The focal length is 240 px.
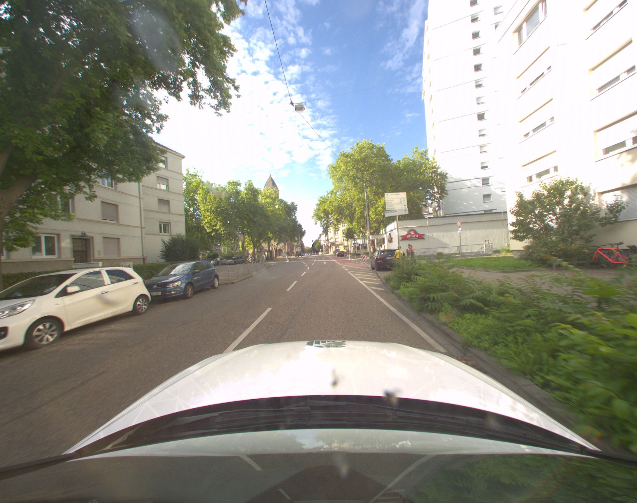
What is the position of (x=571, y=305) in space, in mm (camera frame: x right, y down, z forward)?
(2773, 613, 2662)

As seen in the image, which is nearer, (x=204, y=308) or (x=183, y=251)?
(x=204, y=308)

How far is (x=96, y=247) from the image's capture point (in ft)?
63.6

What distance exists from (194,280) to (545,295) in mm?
10362

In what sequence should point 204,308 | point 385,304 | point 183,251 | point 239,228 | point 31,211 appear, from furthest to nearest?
point 239,228
point 183,251
point 31,211
point 204,308
point 385,304

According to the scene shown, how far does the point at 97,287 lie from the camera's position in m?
6.19

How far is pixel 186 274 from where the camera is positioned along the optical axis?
929 centimetres

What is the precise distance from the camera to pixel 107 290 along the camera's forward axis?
5964 mm

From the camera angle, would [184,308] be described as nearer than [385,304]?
No

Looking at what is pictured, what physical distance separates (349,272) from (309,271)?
11.9ft

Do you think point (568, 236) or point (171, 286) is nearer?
point (171, 286)

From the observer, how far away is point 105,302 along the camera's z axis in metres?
5.86

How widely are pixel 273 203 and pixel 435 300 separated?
73.1 metres

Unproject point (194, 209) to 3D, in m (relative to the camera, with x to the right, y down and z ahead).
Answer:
(-29.67, -9.13, 54.83)

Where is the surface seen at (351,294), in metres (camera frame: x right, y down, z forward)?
(1.00, 1.51, 8.30)

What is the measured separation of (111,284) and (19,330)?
1.98 meters

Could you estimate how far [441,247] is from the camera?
26.5 meters

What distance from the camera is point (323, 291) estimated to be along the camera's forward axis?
29.8 feet

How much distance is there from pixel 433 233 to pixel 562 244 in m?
16.2

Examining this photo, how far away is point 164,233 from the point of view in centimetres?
3216

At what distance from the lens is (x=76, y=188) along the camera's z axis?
9389 mm

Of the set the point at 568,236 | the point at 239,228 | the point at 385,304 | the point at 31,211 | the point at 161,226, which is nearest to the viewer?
the point at 385,304

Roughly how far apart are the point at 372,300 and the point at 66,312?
7203 millimetres
